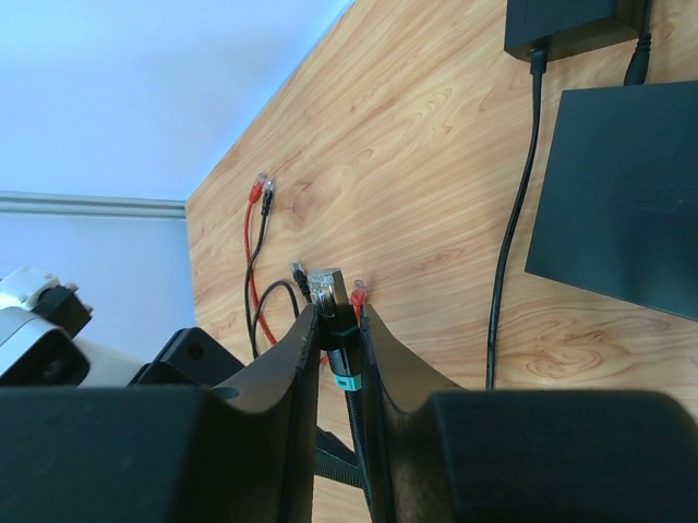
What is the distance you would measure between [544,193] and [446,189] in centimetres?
9.4

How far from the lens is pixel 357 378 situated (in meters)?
0.142

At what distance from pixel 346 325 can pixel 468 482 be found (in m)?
0.107

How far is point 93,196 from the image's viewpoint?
78.2 cm

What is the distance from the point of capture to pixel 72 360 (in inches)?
6.89

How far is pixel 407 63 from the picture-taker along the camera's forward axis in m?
0.344

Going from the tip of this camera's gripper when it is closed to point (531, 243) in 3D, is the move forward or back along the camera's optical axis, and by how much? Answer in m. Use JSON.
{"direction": "forward", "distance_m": 0.086}

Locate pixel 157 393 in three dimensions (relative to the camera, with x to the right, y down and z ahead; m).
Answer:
(-0.015, 0.011, 0.035)

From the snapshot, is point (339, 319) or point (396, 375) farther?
point (339, 319)

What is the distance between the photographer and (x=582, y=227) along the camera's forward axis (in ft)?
0.697

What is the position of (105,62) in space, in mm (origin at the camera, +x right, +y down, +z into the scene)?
(-255, -210, 445)

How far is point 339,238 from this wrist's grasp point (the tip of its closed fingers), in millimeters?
282

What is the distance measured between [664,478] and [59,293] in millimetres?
191

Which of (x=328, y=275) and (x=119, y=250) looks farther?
(x=119, y=250)

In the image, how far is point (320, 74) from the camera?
1.469 feet

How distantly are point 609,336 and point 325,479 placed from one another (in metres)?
0.348

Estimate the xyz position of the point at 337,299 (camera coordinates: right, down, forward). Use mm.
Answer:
(-2, 13, 138)

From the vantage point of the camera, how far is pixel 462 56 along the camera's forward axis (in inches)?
11.80

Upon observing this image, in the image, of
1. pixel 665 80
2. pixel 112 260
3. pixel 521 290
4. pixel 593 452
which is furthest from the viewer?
pixel 112 260

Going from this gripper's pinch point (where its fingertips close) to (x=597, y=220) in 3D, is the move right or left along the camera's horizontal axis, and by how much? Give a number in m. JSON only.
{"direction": "right", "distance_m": 0.126}

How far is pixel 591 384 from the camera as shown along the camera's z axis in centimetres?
23.5

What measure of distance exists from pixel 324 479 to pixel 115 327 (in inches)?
20.85

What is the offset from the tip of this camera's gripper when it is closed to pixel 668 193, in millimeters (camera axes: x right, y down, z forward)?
(143, -49, 34)

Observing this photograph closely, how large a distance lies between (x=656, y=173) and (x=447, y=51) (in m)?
0.181

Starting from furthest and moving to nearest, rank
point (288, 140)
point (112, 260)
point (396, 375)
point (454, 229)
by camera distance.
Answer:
point (112, 260) → point (288, 140) → point (454, 229) → point (396, 375)

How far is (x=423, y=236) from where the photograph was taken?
33.5cm

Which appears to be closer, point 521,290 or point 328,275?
point 328,275
